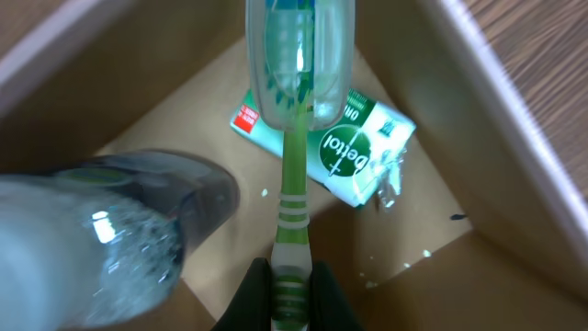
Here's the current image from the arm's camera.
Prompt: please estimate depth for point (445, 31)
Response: It's about 8.8 centimetres away.

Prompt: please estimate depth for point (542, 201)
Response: It's about 9.5 centimetres away.

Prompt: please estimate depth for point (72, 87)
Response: It's about 11.2 centimetres away.

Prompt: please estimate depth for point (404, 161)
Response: It's about 19.2 centimetres away.

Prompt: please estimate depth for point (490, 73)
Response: It's about 8.4 centimetres away.

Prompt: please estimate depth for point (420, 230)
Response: It's about 19.9 centimetres away.

